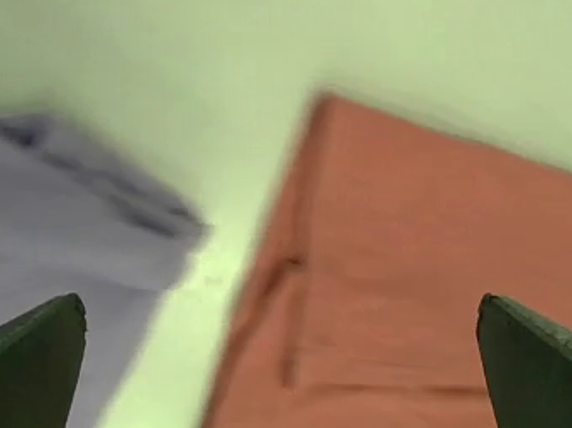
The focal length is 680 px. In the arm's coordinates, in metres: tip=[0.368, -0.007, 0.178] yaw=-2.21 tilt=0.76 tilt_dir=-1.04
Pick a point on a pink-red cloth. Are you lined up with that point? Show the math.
Pink-red cloth: pixel (352, 417)
Going straight down, the gripper lands at: (152, 202)
Offset right in the picture ≈ 0.105 m
Offset up in the picture ≈ -0.125 m
Picture right, in the arm's axes = (cos(yaw), sin(yaw)) = (cos(-2.21), sin(-2.21)) = (-0.597, -0.803)
Picture up, in the arm's axes = (-sin(yaw), cos(yaw)) = (0.803, -0.597)
Move = offset right * picture right + offset up * picture up = 0.105 * (-0.597, -0.803) + (-0.125) * (0.803, -0.597) = (-0.163, -0.010) m
Goal = tip + move = (0.368, -0.007) + (-0.163, -0.010) = (0.205, -0.017) m
Distance to move = sqrt((-0.163)^2 + (-0.010)^2) = 0.163 m
Lined up (within 0.02 m)? 0.163 >= 0.02, so no
